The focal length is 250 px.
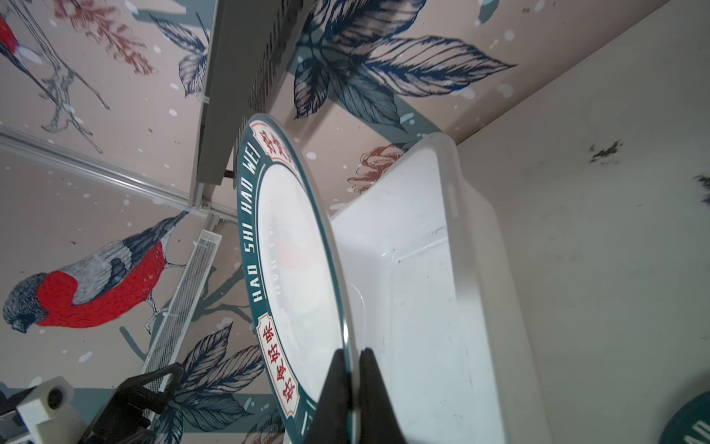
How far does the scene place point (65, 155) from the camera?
25.81 inches

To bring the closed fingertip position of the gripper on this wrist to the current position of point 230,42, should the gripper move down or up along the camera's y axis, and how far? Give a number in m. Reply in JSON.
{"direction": "up", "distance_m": 0.197}

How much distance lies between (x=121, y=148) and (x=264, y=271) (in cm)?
70.2

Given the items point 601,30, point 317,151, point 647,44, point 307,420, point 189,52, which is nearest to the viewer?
point 307,420

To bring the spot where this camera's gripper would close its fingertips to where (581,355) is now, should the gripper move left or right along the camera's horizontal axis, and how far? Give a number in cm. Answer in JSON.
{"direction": "right", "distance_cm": 21.9}

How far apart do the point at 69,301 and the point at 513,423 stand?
0.89 m

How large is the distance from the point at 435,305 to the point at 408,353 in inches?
3.49

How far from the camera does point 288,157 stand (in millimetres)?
120

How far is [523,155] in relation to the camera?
1.169ft

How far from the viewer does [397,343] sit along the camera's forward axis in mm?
434

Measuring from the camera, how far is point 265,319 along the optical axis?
210 mm

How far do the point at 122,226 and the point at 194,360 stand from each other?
39.6cm

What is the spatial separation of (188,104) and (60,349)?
0.59m

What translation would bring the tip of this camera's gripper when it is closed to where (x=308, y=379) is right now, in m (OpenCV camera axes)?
(-0.028, 0.046, 0.065)

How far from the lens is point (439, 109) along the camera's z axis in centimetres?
44.5

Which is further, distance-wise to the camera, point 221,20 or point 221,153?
point 221,153

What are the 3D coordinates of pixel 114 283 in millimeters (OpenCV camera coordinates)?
(-614, 158, 638)

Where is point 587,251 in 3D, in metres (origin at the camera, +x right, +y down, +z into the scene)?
(0.245, 0.033, 0.260)

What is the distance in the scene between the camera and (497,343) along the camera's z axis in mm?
176

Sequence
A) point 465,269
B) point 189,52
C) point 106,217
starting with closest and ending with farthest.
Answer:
point 465,269, point 189,52, point 106,217

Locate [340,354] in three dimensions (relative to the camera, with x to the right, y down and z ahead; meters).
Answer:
(-0.005, 0.045, 0.088)

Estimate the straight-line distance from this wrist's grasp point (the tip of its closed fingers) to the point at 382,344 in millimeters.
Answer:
407

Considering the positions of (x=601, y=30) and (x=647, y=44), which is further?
(x=601, y=30)

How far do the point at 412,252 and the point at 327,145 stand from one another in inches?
11.09

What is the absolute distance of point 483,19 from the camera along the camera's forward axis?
328mm

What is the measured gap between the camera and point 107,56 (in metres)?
0.44

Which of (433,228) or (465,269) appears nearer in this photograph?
(465,269)
